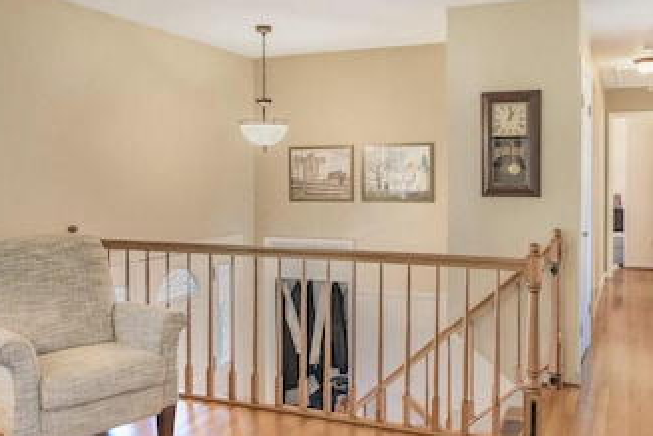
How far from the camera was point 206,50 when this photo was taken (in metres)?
5.82

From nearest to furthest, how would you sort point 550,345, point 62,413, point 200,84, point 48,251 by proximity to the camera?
point 62,413 < point 48,251 < point 550,345 < point 200,84

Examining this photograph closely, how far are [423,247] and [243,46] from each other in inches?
93.9

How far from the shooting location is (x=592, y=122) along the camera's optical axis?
5.84 meters

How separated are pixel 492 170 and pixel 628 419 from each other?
5.74 feet

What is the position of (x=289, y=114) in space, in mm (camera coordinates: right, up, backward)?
(-353, 1005, -6492)

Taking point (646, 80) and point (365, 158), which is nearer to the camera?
point (365, 158)

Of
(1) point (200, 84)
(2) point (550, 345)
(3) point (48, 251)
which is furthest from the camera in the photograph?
(1) point (200, 84)

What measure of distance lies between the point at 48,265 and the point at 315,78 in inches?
136

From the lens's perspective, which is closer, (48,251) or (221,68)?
(48,251)

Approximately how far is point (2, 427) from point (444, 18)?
3752 millimetres

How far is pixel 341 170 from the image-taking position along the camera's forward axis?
20.7 feet

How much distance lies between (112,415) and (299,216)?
11.6ft

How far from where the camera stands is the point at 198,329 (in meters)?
5.75

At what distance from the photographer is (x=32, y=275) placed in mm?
3520

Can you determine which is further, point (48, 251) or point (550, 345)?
point (550, 345)

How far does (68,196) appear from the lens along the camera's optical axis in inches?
175

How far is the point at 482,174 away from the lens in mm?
4632

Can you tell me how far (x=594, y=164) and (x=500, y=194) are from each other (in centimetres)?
224

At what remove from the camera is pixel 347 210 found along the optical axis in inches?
248

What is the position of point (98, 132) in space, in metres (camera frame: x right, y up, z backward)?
(-1.57, 0.60, -4.67)

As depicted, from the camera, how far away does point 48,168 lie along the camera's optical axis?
14.1ft

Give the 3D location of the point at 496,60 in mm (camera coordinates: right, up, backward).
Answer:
(1152, 1067, -4509)
